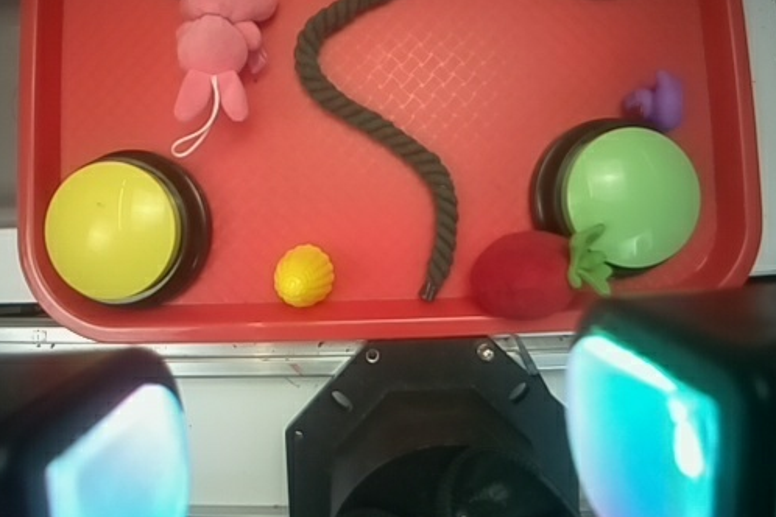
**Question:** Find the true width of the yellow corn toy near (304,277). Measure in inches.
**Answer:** 1.3 in or so.

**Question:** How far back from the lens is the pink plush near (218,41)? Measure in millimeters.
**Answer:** Estimated at 256 mm.

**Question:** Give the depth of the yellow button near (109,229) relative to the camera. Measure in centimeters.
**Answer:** It's about 25.0 cm away.

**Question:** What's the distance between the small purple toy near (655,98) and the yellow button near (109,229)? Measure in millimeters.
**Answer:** approx 289 mm

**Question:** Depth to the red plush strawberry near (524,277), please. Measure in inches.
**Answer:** It's roughly 9.6 in from the lens.

